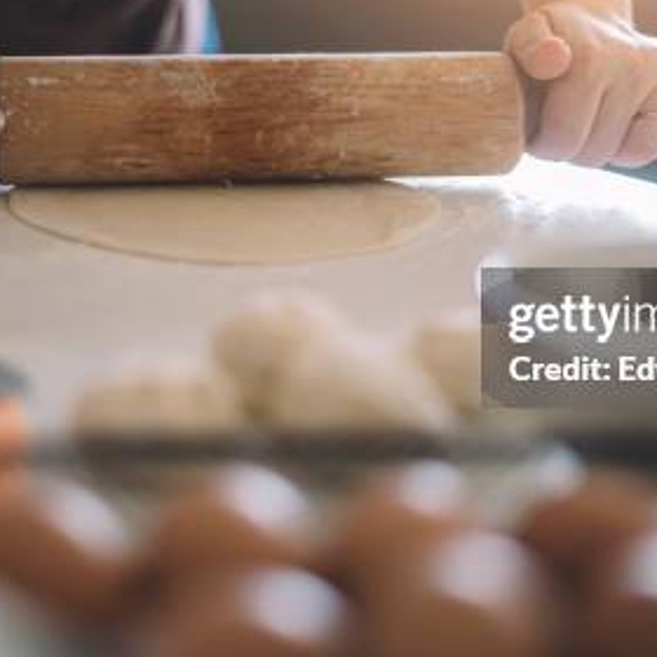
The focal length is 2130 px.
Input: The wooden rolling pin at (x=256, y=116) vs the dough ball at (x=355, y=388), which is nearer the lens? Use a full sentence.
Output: Of the wooden rolling pin at (x=256, y=116) and the dough ball at (x=355, y=388), the camera is closer to the dough ball.
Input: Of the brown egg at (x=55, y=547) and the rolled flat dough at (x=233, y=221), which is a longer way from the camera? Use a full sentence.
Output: Of the brown egg at (x=55, y=547) and the rolled flat dough at (x=233, y=221), the more distant from the viewpoint is the rolled flat dough.
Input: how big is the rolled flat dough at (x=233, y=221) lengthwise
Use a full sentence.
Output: The longest side of the rolled flat dough at (x=233, y=221) is approximately 7.5 inches.
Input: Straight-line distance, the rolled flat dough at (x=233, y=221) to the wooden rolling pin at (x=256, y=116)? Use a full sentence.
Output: The wooden rolling pin at (x=256, y=116) lies at a distance from the rolled flat dough at (x=233, y=221) of about 2.5 inches.
